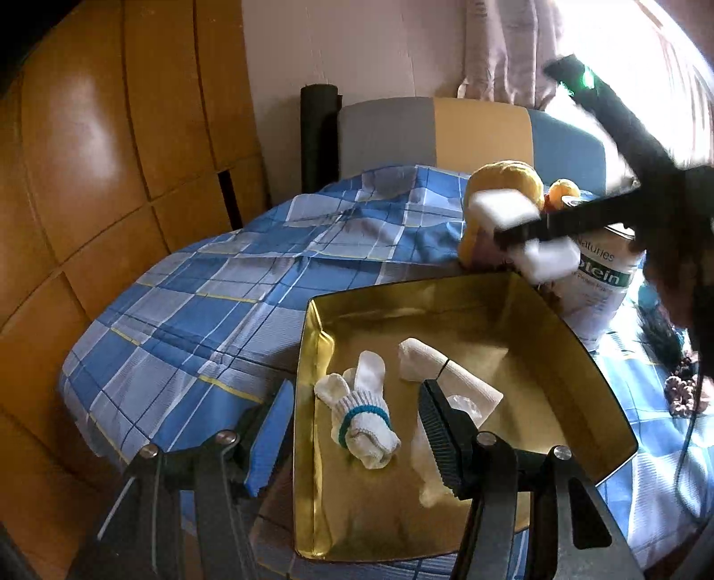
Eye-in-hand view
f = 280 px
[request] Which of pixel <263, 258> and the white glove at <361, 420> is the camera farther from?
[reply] pixel <263, 258>
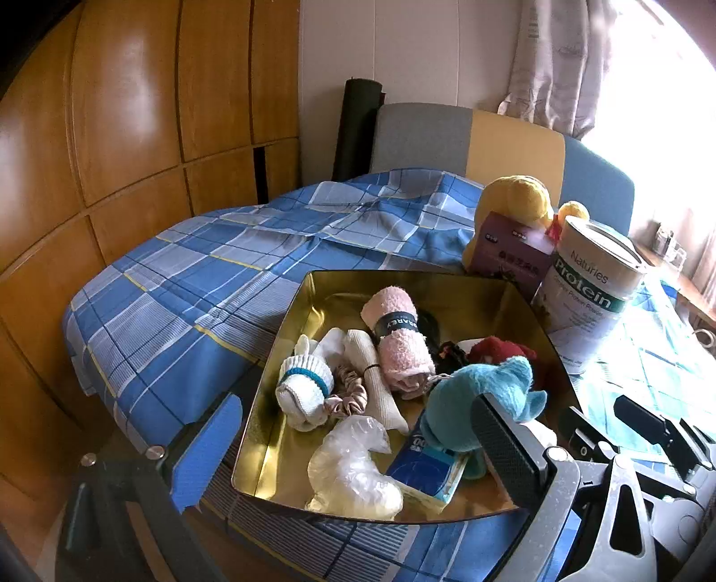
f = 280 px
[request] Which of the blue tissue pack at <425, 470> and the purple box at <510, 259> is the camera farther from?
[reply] purple box
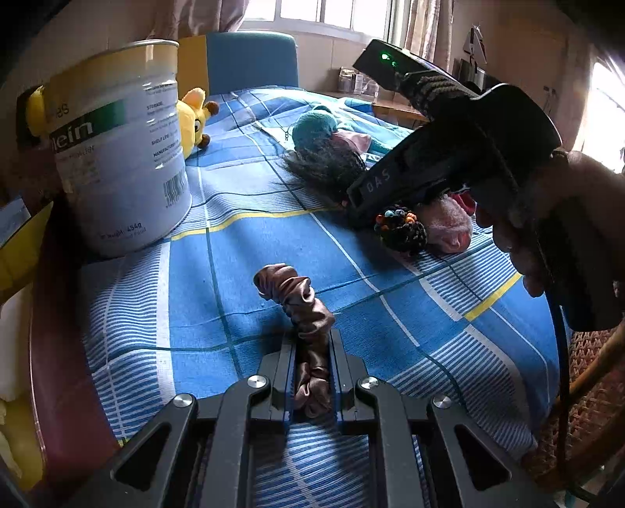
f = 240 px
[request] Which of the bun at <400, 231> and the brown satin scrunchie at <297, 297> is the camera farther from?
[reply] bun
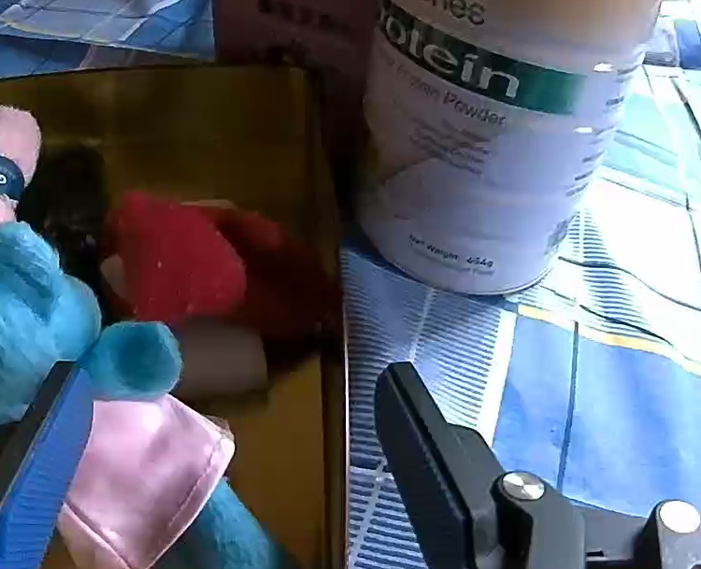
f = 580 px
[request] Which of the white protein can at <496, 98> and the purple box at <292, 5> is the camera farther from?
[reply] purple box
